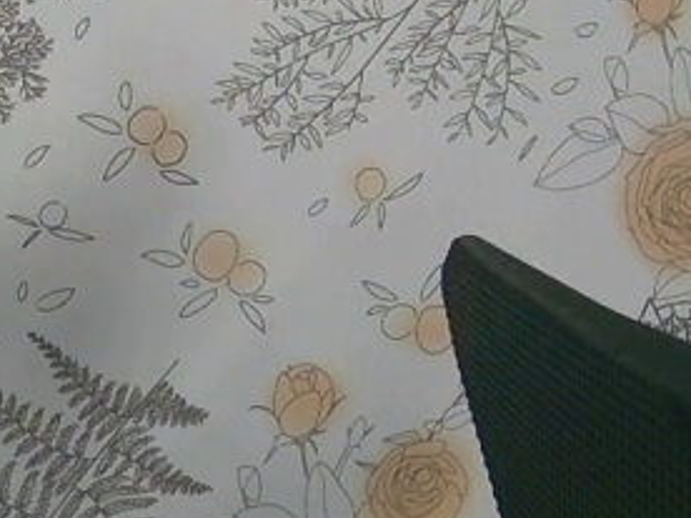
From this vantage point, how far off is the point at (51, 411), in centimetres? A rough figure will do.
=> 24
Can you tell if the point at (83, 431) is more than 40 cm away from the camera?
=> no
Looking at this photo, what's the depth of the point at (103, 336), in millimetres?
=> 241
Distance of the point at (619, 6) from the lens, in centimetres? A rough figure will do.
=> 26
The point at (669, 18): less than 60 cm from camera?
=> yes
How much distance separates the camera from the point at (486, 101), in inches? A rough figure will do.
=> 10
